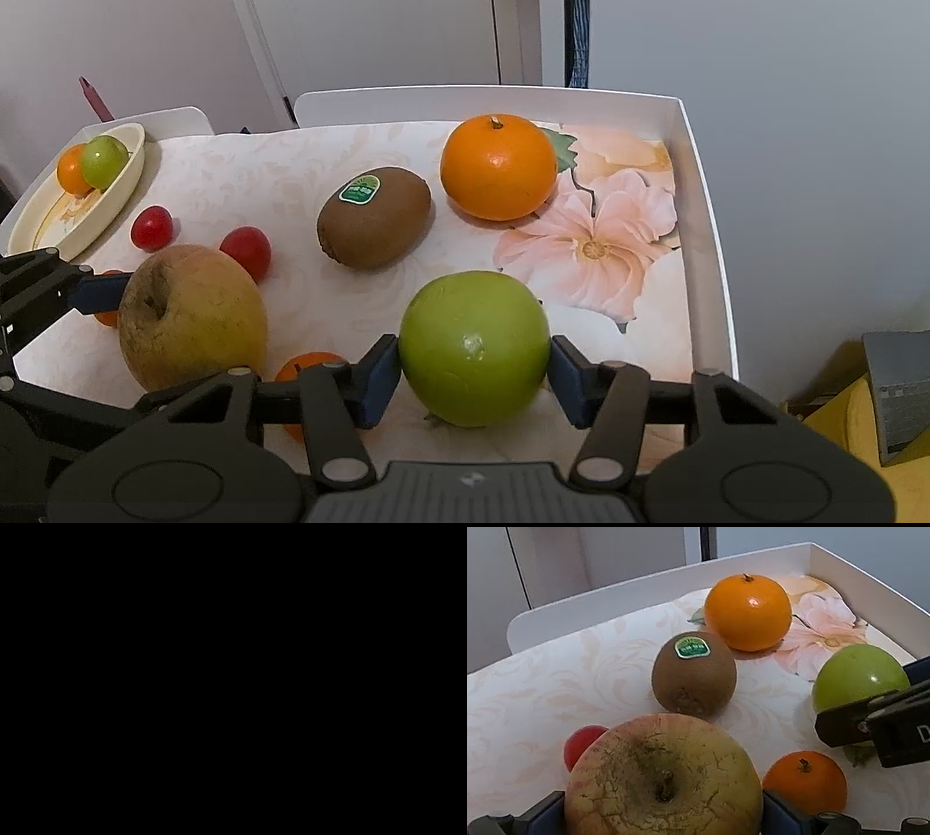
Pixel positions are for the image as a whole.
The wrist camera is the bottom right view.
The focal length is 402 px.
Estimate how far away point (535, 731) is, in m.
0.24
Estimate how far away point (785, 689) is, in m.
0.25
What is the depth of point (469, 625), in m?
1.12
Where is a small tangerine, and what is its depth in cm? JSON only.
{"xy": [805, 783], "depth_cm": 16.1}
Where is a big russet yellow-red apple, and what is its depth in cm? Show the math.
Location: (663, 805)
Endpoints: (564, 796), (761, 818)
Span in the image = √((761 − 564)² + (818 − 796)²) = 198 px
Actual span ≈ 6.6 cm
Depth = focal length × actual span ÷ span in the image = 402 × 6.6 ÷ 198 = 13.4 cm
